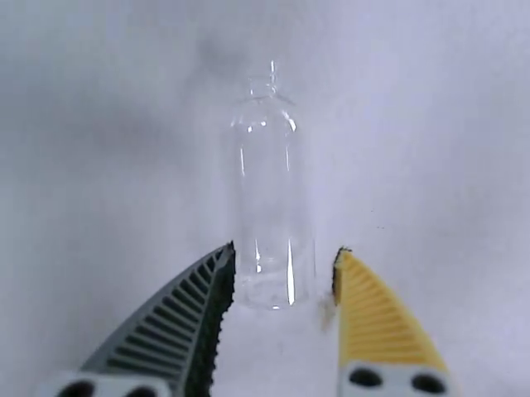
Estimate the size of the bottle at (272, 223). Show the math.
Physical span ≈ 12.6 cm
Edges: (267, 74), (276, 308)
Span in pixels = √((276 - 267)² + (308 - 74)²) = 234 px
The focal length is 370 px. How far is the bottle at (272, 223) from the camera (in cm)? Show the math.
Depth = focal length · physical span / span in pixels = 370 · 12.6 / 234 = 19.9 cm
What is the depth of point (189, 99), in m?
0.190
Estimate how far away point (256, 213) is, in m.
0.201
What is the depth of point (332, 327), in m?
0.214
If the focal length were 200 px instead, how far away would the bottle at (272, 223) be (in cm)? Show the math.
Depth = focal length · physical span / span in pixels = 200 · 12.6 / 234 = 10.8 cm
